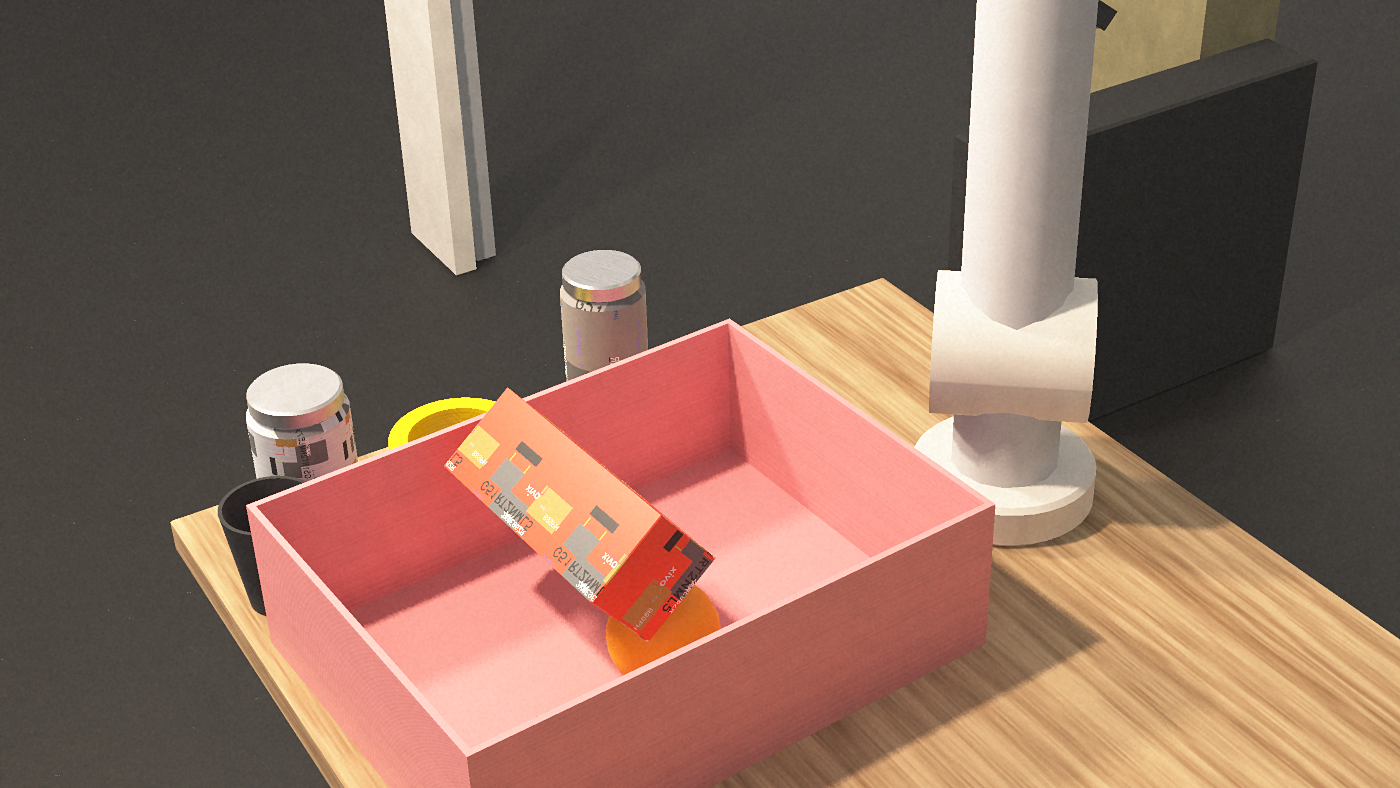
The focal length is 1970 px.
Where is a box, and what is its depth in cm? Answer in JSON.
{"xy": [579, 515], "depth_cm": 126.9}
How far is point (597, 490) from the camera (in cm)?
127.1
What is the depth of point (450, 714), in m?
1.318
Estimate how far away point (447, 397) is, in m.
2.842
